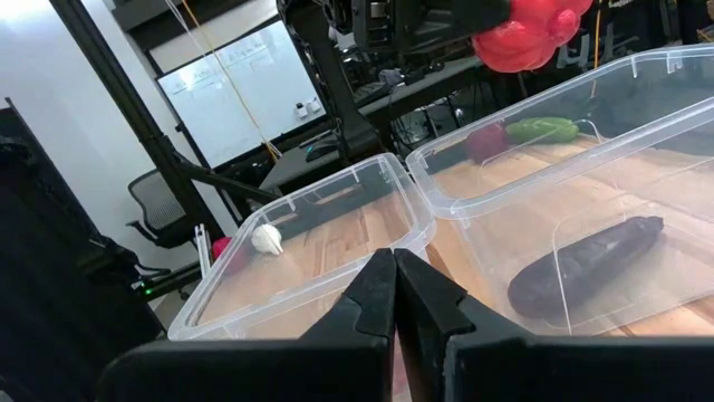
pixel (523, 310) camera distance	247 millimeters
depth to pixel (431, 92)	1054 millimeters
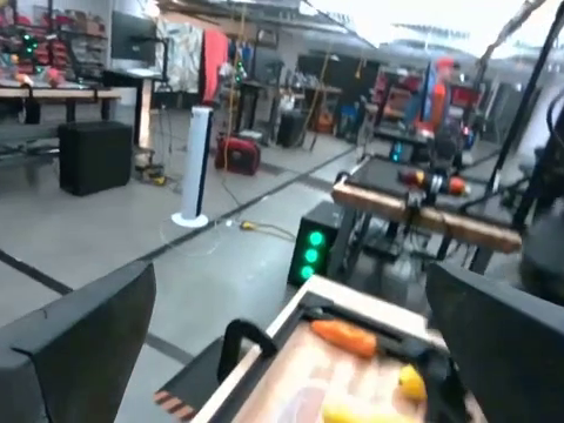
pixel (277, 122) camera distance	5788 millimeters
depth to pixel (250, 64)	5367 millimeters
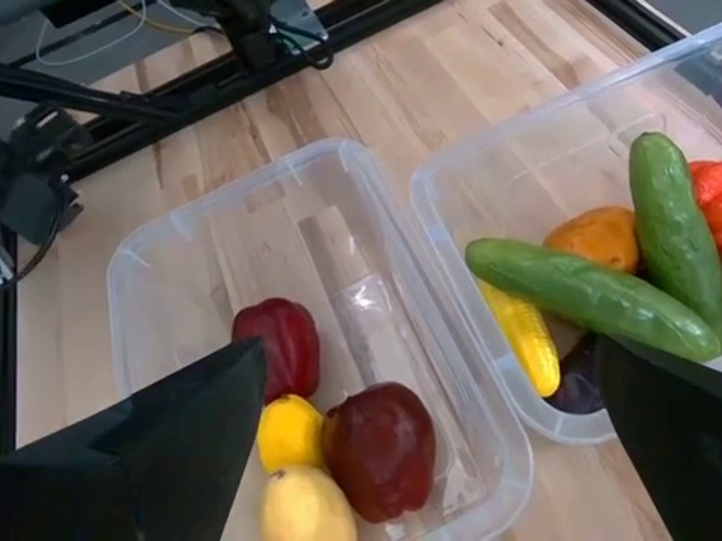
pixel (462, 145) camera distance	301 millimeters
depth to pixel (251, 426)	98 millimeters
